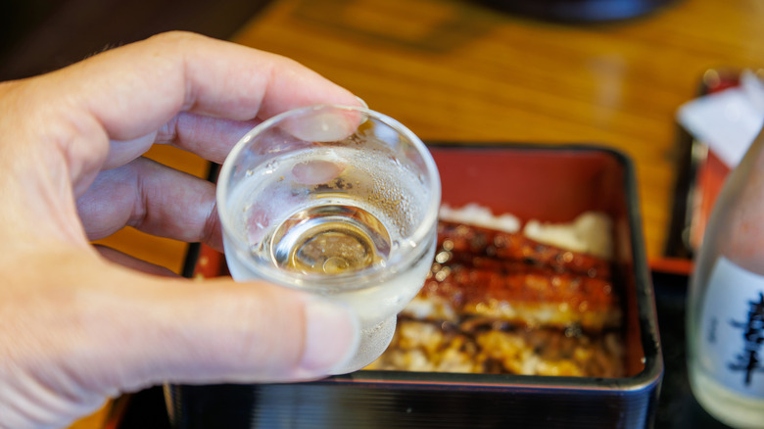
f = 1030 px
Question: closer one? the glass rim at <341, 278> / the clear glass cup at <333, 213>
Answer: the glass rim

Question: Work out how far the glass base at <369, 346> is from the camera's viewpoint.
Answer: 25.8 cm.

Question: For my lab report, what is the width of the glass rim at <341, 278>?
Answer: My estimate is 4.8 cm.

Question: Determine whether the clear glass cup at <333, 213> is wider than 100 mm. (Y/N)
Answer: N.

